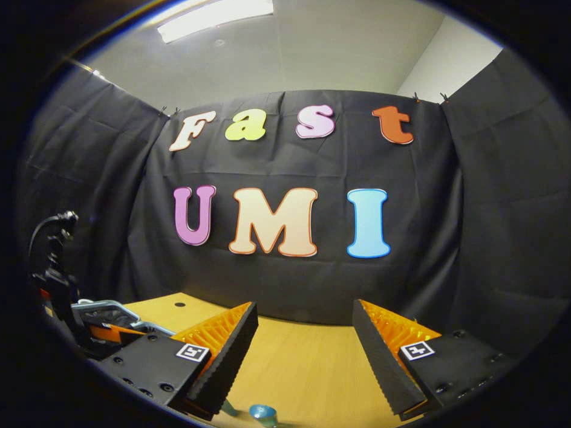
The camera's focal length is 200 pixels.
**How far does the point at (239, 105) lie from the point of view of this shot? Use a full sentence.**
From the lens, the point at (239, 105) is about 100.1 centimeters away.

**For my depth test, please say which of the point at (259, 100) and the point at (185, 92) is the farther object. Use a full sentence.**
Out of the point at (259, 100) and the point at (185, 92), the one further from the camera is the point at (185, 92).

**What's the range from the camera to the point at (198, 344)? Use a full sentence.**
The point at (198, 344) has a depth from the camera of 7.9 centimeters.

